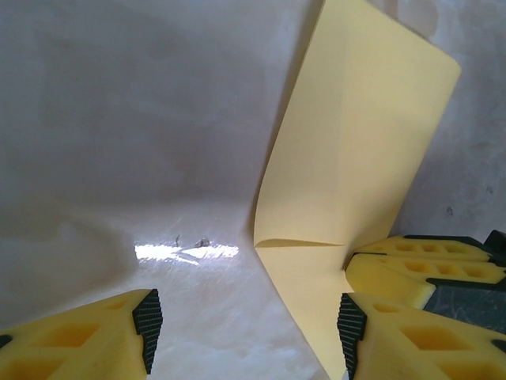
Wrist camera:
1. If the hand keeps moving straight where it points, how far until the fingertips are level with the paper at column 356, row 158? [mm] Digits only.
66
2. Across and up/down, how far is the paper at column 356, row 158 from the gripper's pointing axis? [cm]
4.9 right; 2.3 up
